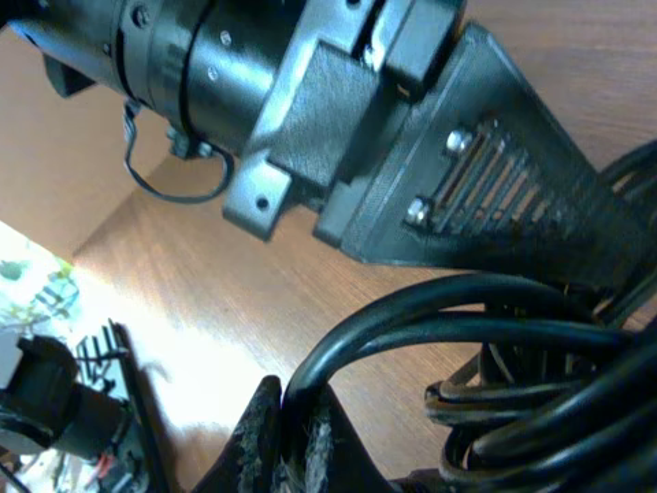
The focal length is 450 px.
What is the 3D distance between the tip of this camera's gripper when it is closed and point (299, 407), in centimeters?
0.6

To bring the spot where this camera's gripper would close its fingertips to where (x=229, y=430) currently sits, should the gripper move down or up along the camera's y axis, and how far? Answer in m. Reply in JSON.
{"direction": "down", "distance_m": 0.140}

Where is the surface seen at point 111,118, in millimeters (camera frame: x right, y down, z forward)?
(-420, -248, 833)

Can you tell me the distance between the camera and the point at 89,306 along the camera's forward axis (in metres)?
0.717

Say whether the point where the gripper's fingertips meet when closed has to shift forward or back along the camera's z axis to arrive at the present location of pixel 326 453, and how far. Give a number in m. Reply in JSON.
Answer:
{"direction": "back", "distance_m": 0.031}

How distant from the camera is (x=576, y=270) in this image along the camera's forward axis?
0.127 metres

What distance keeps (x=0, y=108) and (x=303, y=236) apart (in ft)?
2.030

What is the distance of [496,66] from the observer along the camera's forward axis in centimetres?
10.5

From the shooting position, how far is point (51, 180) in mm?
818

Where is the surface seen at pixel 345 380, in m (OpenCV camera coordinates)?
(0.014, 0.114, 0.383)

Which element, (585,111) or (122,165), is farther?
(122,165)

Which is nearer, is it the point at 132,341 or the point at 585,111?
the point at 585,111

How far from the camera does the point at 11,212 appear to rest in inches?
31.59

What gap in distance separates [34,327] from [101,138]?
6.741 feet

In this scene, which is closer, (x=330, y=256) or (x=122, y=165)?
(x=330, y=256)

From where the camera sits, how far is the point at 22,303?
2329 mm

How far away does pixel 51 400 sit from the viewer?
0.383 meters

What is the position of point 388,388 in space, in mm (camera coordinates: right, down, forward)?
(47, 113, 357)

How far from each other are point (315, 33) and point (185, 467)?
43.6 cm

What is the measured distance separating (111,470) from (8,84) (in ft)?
2.222

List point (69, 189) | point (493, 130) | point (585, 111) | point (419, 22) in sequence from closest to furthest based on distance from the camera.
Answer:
point (419, 22) < point (493, 130) < point (585, 111) < point (69, 189)

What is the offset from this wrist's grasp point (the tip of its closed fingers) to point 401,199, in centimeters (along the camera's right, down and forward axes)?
(2.4, -4.7, 2.2)

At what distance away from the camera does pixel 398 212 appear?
118 mm

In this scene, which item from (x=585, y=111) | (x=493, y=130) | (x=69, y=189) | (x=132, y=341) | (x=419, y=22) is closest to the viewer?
(x=419, y=22)

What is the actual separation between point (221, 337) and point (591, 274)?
0.429 metres

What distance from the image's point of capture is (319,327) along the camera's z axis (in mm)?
430

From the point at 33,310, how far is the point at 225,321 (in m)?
2.420
